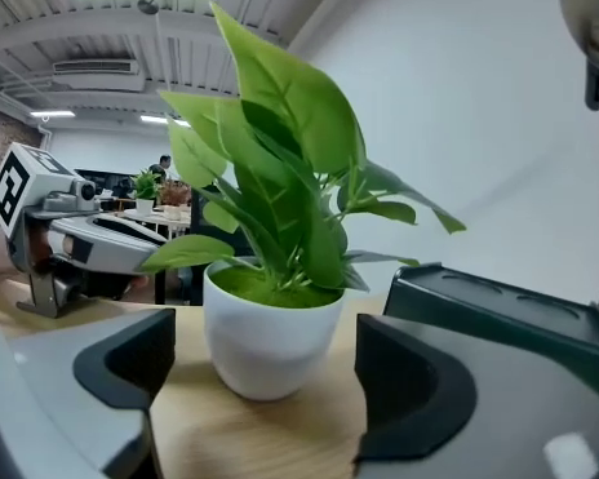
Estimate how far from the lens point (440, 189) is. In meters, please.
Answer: 0.619 m
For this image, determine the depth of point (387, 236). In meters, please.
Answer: 0.828 m
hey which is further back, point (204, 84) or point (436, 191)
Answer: point (204, 84)
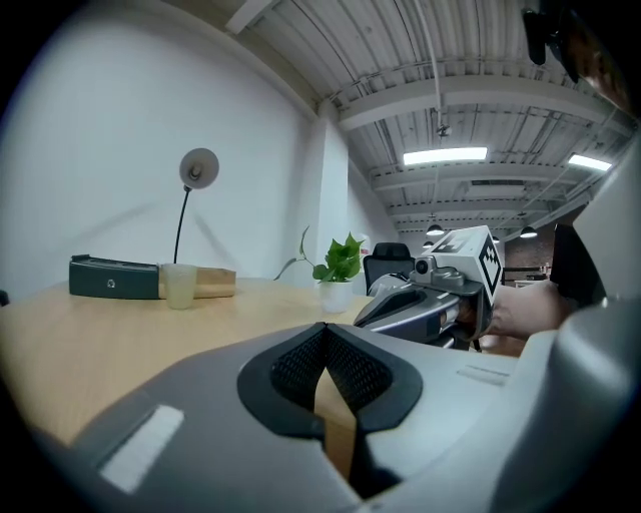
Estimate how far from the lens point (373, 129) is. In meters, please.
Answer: 1.885 m
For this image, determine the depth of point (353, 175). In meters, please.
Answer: 2.447 m
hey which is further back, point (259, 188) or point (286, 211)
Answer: point (286, 211)
